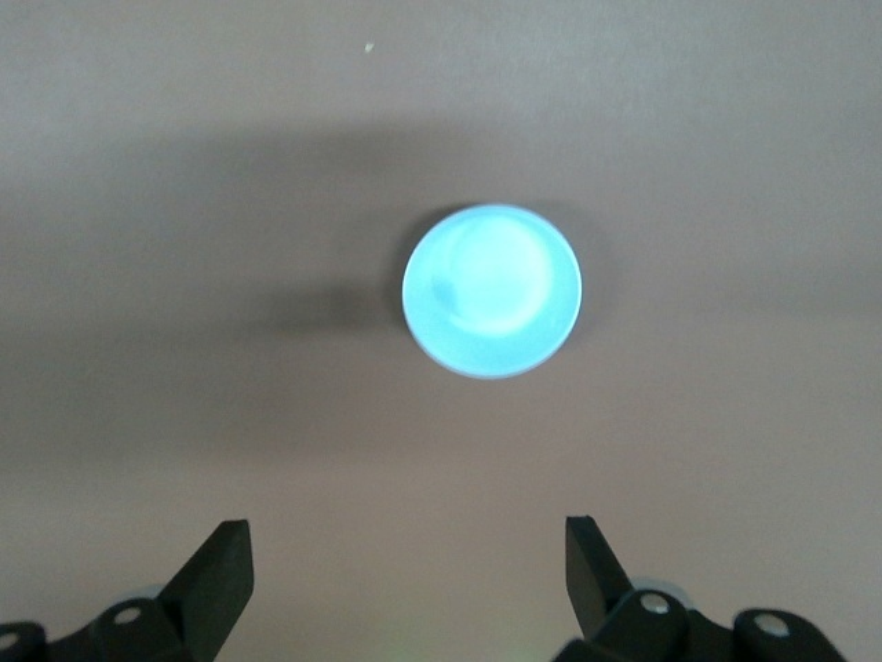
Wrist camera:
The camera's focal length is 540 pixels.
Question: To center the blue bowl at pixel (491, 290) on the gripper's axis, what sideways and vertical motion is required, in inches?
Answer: 1.9 inches right, 2.5 inches up.

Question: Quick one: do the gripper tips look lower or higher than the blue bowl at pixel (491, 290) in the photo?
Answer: Lower.

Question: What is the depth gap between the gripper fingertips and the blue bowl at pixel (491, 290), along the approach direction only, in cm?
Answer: About 24.1 centimetres.

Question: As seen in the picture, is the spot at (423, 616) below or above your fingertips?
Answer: Below.

